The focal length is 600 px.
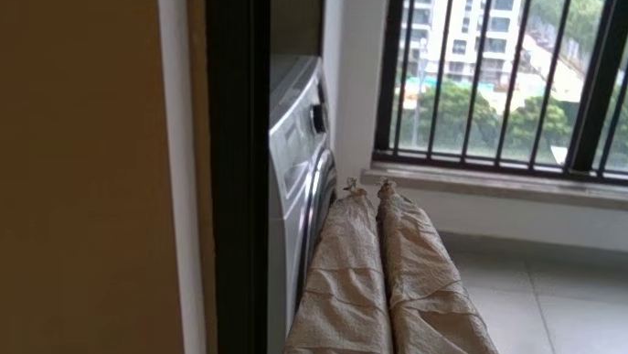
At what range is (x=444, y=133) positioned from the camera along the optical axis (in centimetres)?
242.8

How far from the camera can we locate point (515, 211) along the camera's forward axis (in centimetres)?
225.4

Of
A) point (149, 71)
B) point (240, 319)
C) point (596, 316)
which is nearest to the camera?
point (149, 71)

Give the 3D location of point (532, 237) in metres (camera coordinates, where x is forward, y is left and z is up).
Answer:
(2.266, -0.845, -0.233)

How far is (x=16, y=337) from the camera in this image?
410mm

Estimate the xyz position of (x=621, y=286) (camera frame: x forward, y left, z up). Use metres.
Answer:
(2.039, -1.084, -0.385)

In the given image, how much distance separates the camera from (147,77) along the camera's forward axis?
0.35 m

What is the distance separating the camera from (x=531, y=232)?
2.26 metres

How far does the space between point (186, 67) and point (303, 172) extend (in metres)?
0.63

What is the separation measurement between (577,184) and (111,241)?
2.27m

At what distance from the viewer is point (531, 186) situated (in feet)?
7.46

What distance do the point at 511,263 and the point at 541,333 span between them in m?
0.37

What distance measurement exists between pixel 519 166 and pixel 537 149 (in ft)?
0.31

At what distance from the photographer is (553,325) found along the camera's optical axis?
185.6 centimetres

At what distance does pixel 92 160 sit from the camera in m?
0.37

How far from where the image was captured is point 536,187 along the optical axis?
2247mm

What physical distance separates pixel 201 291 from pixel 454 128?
2.06 meters

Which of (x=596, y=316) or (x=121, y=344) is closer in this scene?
(x=121, y=344)

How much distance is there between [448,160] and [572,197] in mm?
504

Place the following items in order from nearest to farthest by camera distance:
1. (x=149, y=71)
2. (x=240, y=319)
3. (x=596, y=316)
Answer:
(x=149, y=71), (x=240, y=319), (x=596, y=316)

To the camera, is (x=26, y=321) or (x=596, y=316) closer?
(x=26, y=321)

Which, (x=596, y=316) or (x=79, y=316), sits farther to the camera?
(x=596, y=316)

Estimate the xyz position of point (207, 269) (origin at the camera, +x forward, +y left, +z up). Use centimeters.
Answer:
(47.6, 8.5, -7.5)
